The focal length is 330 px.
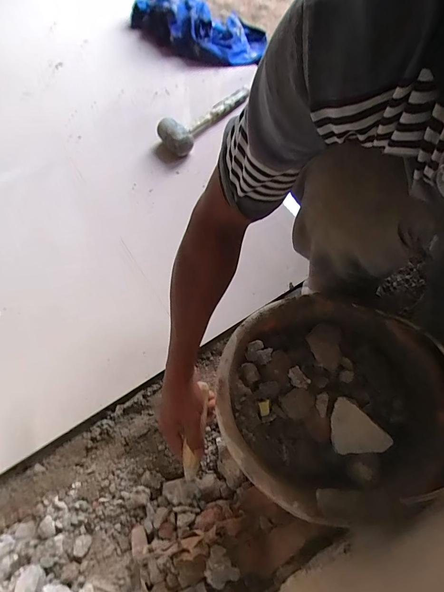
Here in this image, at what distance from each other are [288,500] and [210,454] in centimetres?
22.0

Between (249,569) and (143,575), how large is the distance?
151mm

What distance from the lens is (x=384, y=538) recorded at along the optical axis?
34.5 centimetres

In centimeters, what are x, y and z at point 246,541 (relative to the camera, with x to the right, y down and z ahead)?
(3.4, 34.6, 46.5)

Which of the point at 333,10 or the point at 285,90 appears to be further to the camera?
the point at 285,90

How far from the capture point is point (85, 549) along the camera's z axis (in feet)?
1.669

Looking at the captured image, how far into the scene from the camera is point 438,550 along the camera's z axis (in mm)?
285

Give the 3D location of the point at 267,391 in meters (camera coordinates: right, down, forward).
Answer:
(0.062, 0.132, 0.454)

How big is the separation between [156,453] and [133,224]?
47.8cm

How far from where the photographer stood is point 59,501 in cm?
53.5

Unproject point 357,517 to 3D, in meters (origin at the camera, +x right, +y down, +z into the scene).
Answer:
(0.146, 0.238, 0.355)

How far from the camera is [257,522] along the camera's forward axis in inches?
18.74

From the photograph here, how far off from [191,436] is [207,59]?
3.279 ft

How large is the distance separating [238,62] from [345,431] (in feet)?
3.371

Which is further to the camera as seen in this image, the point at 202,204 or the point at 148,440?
the point at 148,440

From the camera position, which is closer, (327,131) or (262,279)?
(327,131)

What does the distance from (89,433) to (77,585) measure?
0.208 m

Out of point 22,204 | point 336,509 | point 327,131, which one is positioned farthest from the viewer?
point 22,204

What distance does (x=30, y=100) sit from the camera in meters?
0.993

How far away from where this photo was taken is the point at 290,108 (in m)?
0.245

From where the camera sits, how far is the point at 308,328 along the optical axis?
0.511 meters

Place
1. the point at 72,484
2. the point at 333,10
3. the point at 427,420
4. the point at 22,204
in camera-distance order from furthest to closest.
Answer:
the point at 22,204, the point at 72,484, the point at 427,420, the point at 333,10

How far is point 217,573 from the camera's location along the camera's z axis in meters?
0.429
